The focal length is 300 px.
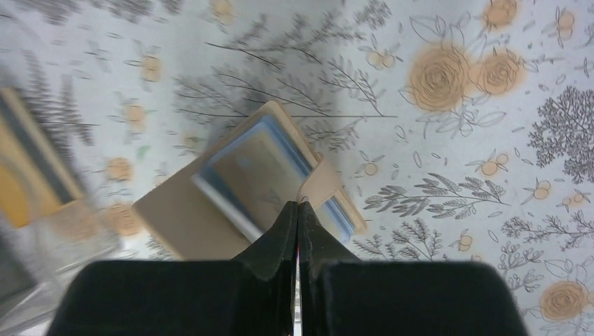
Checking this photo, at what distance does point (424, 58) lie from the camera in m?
0.205

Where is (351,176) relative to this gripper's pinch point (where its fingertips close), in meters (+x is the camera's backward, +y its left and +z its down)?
(-0.075, -0.039, -0.015)

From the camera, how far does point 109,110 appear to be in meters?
0.210

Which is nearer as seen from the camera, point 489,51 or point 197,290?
point 197,290

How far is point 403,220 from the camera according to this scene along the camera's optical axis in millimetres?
234

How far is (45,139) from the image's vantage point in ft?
0.692

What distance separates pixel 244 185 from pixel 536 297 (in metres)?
0.266

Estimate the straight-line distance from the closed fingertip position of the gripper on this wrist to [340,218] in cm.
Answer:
8.8

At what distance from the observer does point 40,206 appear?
221 millimetres

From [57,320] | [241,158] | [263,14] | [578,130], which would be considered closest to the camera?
[57,320]

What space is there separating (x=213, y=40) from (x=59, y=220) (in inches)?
7.07

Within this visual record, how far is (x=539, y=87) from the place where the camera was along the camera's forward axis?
0.211 meters

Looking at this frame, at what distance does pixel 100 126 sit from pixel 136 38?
0.220 feet

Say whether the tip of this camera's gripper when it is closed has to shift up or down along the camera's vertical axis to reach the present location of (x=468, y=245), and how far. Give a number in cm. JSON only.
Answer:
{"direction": "down", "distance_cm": 4.1}

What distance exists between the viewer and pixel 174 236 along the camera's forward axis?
0.156 meters

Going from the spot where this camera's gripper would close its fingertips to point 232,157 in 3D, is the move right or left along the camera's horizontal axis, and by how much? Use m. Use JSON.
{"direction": "left", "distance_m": 0.037}

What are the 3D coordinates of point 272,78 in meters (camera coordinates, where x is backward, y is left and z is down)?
(-0.207, 0.019, -0.063)

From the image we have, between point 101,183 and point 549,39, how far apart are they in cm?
33.2

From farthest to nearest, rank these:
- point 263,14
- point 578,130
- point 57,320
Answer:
1. point 578,130
2. point 263,14
3. point 57,320

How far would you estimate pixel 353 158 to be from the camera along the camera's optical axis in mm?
222

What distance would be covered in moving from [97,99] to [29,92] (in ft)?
0.151

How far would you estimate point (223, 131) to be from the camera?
0.215m

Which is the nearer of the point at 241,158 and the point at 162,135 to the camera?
the point at 241,158

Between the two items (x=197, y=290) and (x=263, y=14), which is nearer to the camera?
(x=197, y=290)

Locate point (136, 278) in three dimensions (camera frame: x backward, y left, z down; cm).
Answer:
(-3.3, 1.8, 1.2)

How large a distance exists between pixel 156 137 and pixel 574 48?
29.6cm

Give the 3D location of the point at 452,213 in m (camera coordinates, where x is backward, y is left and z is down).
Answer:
(-0.234, -0.118, 0.033)
